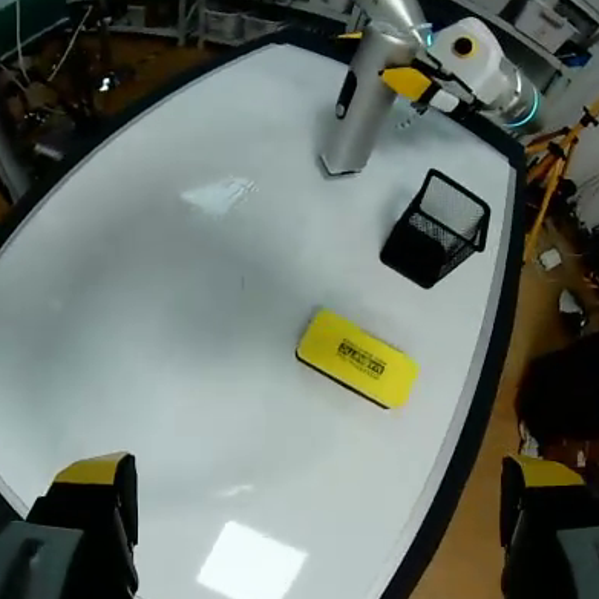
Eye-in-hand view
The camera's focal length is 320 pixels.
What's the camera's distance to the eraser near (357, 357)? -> 0.285 m
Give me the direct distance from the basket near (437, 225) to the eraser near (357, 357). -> 0.139 m
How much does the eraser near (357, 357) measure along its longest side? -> 0.112 m
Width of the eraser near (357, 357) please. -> 0.052 m
